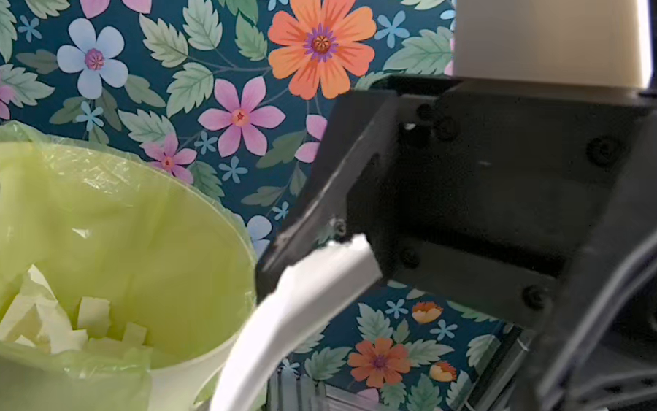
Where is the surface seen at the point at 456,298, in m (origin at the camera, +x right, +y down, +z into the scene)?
(0.038, 0.028, 0.171)

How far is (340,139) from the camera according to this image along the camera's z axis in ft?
0.530

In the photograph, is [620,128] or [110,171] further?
[110,171]

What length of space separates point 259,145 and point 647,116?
0.499m

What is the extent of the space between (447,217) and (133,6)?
1.584 ft

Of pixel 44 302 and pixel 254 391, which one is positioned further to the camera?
pixel 44 302

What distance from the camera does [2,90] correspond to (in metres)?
0.530

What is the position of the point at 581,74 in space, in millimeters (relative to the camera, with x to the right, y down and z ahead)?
(66, -34, 154)

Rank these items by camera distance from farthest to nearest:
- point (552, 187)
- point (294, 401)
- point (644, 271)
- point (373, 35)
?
point (294, 401)
point (373, 35)
point (552, 187)
point (644, 271)

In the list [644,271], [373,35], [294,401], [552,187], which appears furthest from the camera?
[294,401]

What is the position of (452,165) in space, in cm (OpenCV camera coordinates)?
(3.5, -1.1, 16.3)

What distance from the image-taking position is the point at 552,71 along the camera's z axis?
6.15 inches

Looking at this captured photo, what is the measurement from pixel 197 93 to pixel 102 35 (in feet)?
0.417

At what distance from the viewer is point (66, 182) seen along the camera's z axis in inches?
15.51

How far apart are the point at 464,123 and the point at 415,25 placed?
17.58 inches

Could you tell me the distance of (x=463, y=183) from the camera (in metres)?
0.164

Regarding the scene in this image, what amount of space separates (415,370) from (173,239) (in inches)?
18.45

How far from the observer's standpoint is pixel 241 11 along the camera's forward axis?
1.765ft

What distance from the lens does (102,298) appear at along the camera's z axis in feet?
1.540

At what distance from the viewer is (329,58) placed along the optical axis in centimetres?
57.3

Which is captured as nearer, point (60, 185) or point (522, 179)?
point (522, 179)

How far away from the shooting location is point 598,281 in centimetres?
11.7
